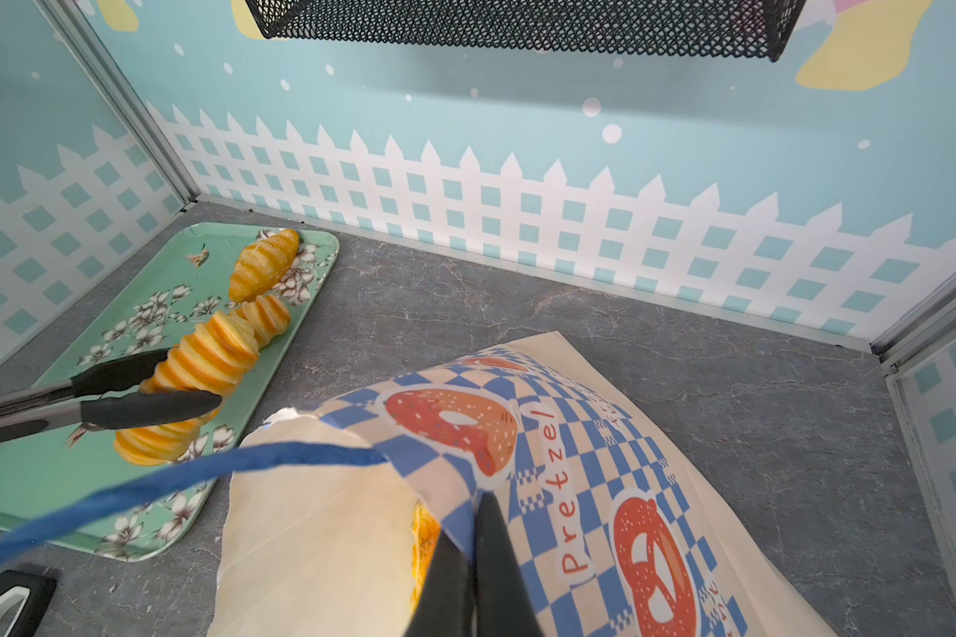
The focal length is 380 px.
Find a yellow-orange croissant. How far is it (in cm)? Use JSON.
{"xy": [264, 260], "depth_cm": 57.3}
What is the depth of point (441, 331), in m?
0.528
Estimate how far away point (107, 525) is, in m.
0.399
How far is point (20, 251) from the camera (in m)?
0.596
